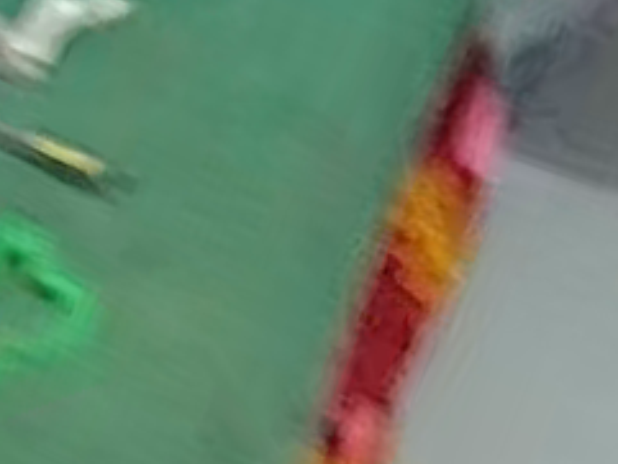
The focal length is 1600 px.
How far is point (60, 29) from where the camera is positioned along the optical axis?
0.726 m

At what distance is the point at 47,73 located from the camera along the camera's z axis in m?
0.704

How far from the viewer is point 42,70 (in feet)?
2.320

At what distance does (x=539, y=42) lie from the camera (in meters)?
1.855

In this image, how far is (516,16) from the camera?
6.028ft

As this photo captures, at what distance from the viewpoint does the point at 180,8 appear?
0.777 m

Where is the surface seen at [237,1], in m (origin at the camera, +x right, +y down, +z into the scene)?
(-0.036, -0.113, 0.791)

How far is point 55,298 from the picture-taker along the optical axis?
603 millimetres

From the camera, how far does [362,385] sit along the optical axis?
96.8 centimetres

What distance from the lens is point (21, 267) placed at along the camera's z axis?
0.609m
